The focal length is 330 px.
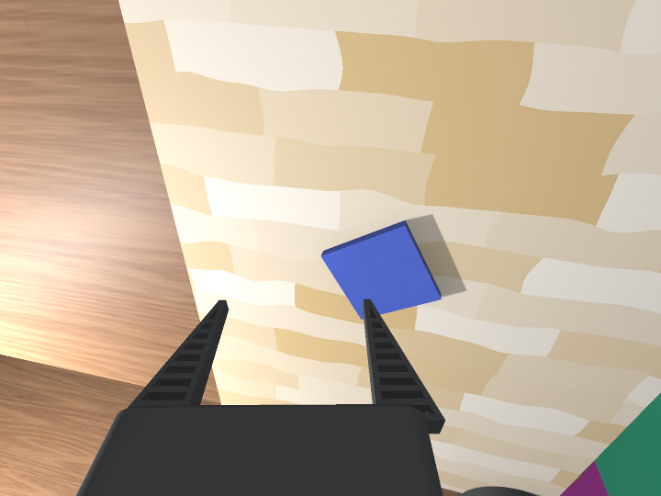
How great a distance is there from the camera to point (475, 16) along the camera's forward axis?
134mm

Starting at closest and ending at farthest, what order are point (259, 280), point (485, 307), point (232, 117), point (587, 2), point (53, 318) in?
point (587, 2), point (232, 117), point (485, 307), point (259, 280), point (53, 318)

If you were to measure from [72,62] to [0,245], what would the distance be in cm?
20.6

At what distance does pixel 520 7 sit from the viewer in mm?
130

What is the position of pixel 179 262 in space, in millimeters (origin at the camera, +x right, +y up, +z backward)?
(-114, -11, -250)

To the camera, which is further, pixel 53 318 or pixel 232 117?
pixel 53 318

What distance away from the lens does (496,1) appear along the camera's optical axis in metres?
0.130

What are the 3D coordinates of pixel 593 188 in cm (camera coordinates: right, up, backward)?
(12.6, 2.8, -15.8)

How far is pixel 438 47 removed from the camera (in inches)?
5.60

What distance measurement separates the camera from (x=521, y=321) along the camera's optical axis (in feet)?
0.681

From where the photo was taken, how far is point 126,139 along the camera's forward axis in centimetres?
20.3

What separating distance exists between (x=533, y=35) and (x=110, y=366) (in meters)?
0.451

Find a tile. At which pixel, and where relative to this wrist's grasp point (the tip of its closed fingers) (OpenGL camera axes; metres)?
[383,270], offset (0.048, 0.011, -0.055)

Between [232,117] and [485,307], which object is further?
[485,307]

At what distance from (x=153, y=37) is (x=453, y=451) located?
37.7cm

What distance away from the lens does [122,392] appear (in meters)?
0.707

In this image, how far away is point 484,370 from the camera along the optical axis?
0.237 m

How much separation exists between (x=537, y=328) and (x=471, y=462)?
0.173 metres
